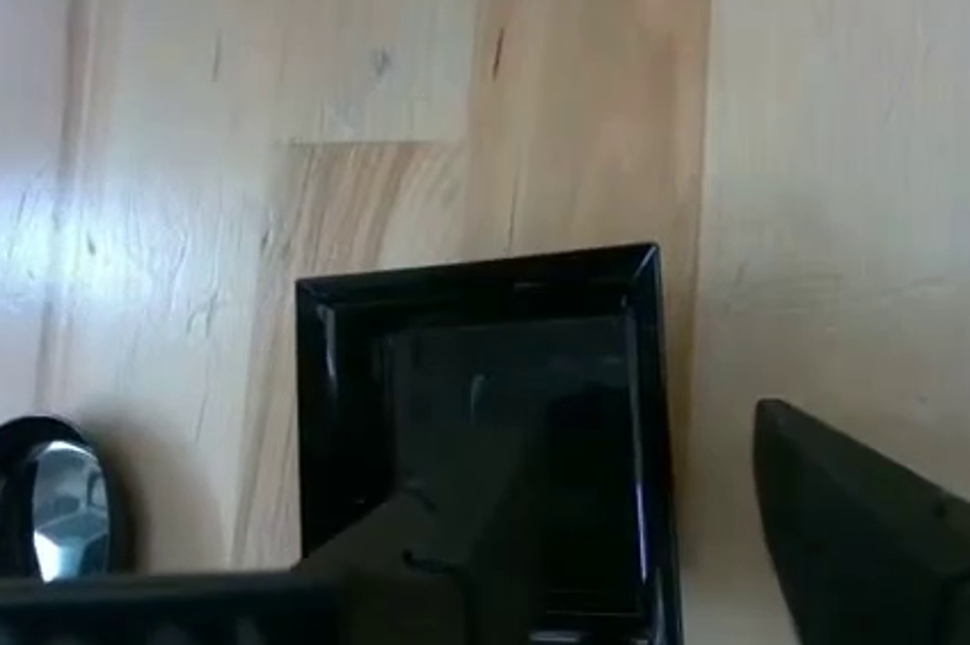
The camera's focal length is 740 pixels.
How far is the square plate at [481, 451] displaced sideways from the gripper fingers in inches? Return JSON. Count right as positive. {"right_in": -0.9}
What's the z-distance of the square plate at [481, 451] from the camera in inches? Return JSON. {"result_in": 3.4}
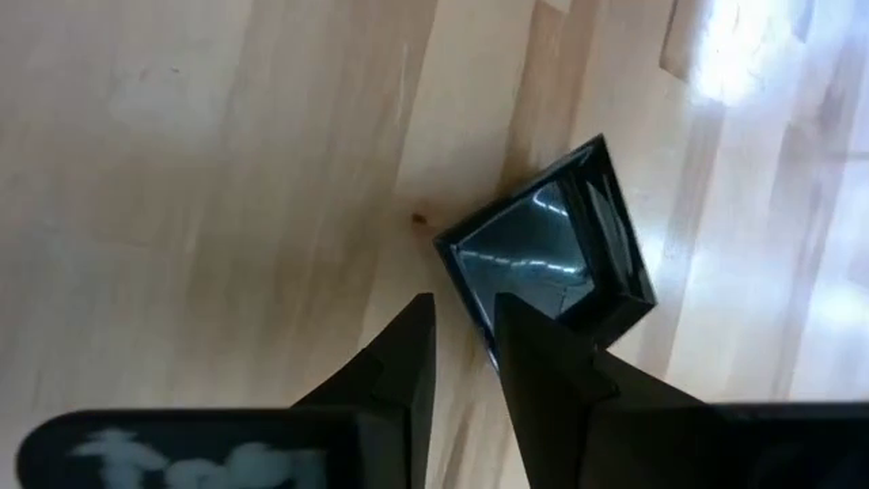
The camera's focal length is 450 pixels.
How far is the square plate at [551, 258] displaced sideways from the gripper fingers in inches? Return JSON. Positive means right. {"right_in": 1.0}
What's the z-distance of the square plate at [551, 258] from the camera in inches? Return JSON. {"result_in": 5.4}
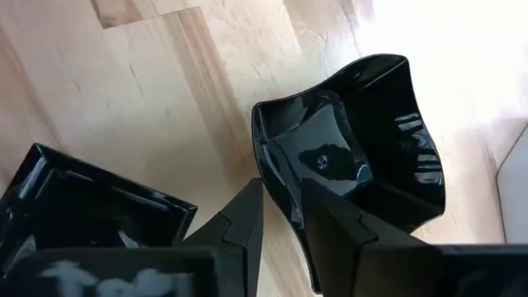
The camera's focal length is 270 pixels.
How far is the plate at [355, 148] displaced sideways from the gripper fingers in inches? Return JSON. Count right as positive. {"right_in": 1.4}
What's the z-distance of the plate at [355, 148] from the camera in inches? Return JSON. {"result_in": 5.4}
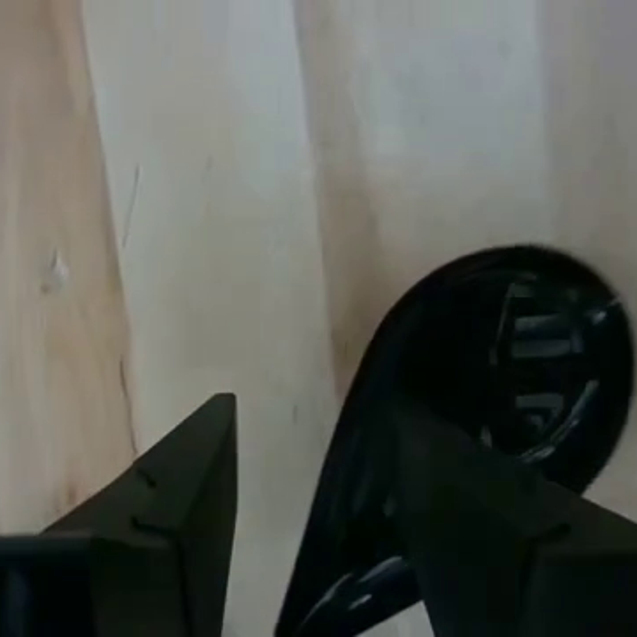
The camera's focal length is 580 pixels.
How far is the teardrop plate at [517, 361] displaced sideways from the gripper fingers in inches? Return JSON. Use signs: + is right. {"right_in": 1.5}
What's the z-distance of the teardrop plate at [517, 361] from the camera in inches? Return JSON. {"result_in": 4.4}
